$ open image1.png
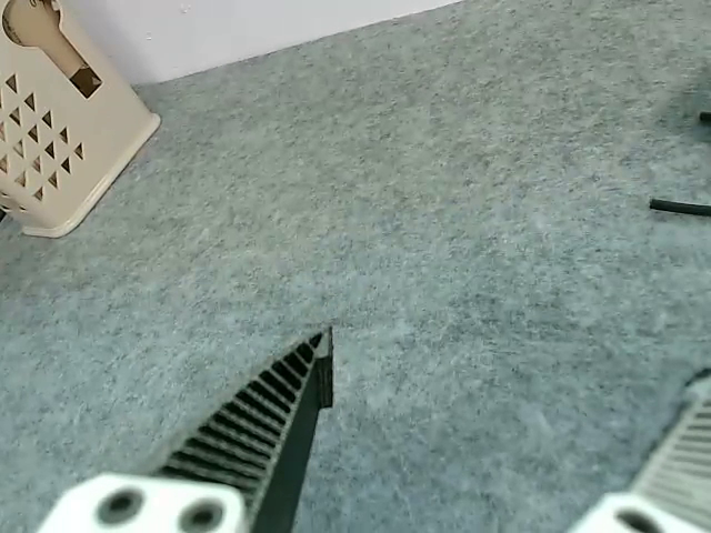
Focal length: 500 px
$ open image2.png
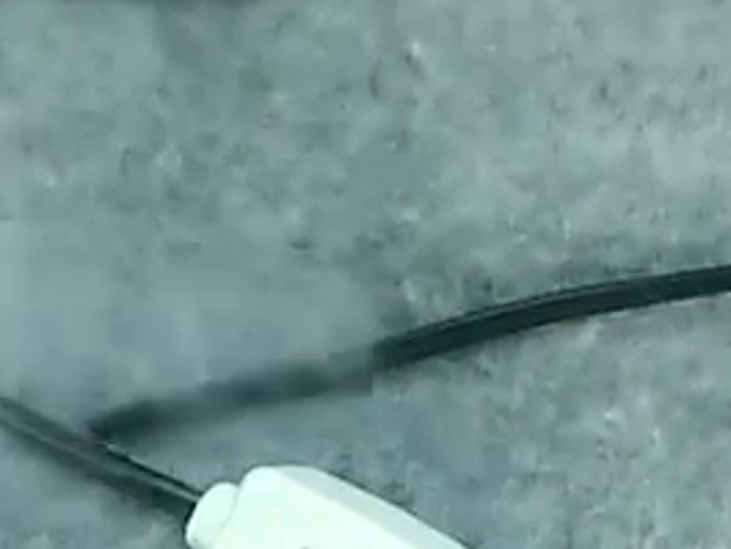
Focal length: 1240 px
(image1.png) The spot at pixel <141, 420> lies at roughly 240 mm from the camera.
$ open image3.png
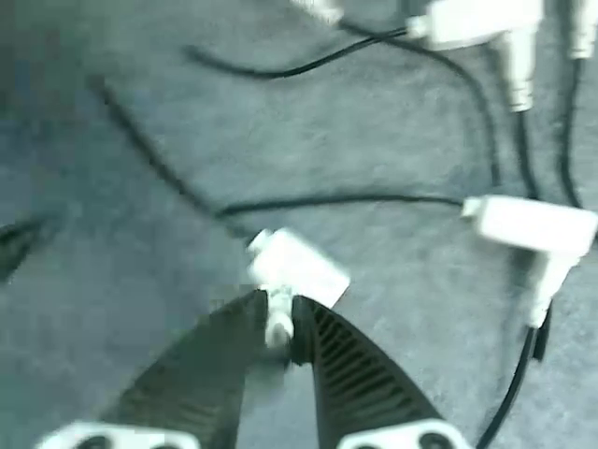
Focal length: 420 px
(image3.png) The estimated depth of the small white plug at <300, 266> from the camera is 221 mm.
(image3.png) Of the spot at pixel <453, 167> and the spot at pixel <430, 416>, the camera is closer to the spot at pixel <430, 416>.
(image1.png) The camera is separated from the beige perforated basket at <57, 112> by 366 mm.
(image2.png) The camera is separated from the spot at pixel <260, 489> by 182 mm.
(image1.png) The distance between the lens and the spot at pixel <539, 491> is 160 mm.
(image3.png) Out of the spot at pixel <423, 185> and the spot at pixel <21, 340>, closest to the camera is the spot at pixel <423, 185>.
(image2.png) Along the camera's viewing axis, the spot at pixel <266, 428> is 201 mm out.
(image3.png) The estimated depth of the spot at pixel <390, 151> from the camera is 227 mm.
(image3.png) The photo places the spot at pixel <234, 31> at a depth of 231 mm.
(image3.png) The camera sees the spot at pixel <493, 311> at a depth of 228 mm.
